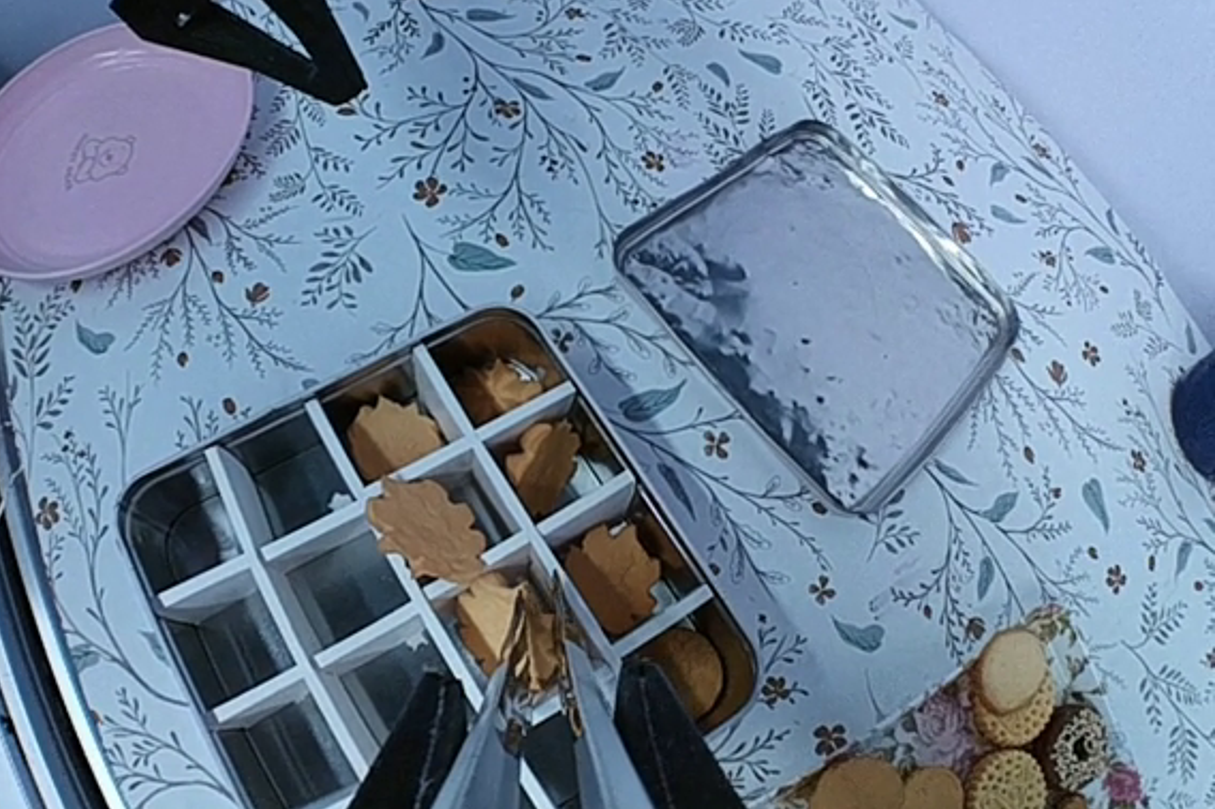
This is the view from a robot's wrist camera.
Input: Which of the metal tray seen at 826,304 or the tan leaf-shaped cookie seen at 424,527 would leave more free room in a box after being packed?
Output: the tan leaf-shaped cookie
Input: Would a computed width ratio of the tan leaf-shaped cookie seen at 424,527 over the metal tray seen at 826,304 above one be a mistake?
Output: yes
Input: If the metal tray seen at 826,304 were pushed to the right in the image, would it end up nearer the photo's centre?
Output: no
